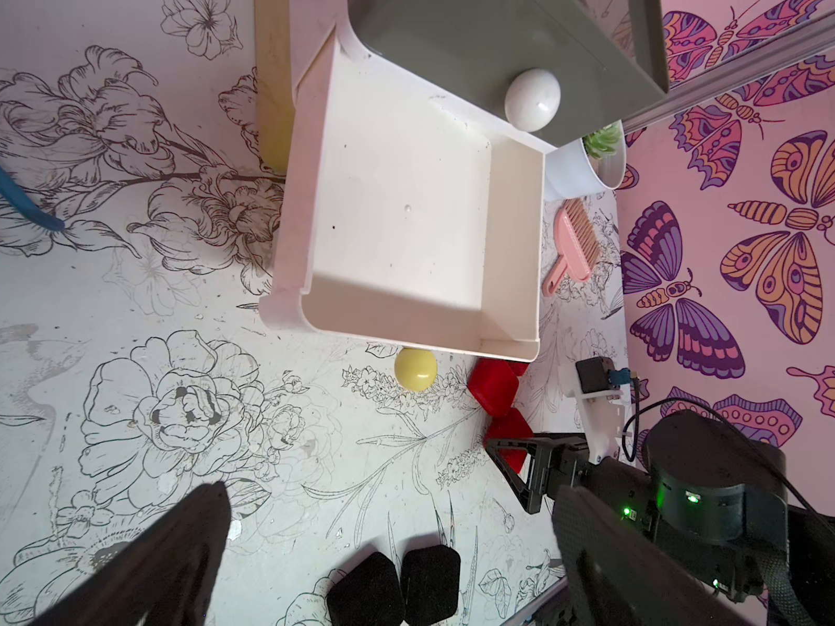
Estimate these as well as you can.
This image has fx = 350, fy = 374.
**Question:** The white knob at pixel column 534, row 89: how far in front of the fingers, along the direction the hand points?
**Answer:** 14.7 cm.

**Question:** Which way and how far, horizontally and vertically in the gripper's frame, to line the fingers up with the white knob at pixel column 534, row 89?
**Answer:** Right: 7.3 cm, up: 10.0 cm.

